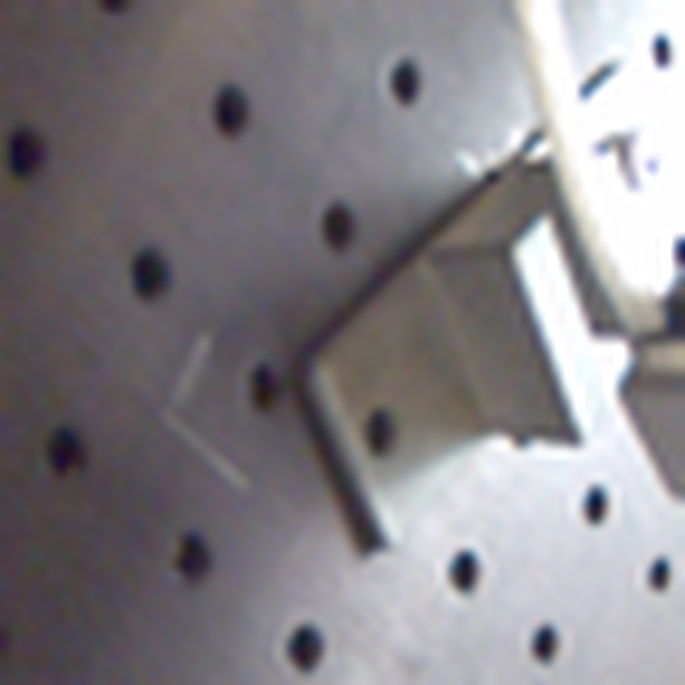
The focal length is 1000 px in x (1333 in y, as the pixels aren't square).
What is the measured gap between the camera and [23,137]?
0.156 meters

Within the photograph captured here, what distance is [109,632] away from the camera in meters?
0.153

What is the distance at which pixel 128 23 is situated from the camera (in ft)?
0.504

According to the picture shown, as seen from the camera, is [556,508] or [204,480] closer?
[204,480]

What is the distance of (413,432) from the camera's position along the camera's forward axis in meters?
0.177

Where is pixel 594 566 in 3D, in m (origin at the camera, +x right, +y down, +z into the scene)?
(0.053, 0.036, 0.204)

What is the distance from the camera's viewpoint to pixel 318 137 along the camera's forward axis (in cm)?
17.1

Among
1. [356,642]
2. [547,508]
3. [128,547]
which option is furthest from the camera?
[547,508]

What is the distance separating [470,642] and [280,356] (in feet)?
0.190

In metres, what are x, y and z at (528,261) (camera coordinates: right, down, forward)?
(0.030, -0.010, 0.158)

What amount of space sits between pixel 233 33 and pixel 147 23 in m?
0.015

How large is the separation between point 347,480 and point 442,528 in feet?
0.075

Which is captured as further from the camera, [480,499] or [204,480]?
[480,499]

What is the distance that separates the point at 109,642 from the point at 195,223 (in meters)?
0.052

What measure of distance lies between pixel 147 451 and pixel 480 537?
68 mm

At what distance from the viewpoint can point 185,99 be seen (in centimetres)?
15.9

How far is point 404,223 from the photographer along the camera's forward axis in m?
0.180

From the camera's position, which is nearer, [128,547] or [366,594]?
[128,547]

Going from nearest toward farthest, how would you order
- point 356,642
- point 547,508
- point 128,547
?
point 128,547 < point 356,642 < point 547,508

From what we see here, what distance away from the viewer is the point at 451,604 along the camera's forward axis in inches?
7.34

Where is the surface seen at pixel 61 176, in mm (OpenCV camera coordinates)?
(-43, -19, 149)

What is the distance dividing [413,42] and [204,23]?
0.041 m

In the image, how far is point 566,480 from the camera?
7.87 inches
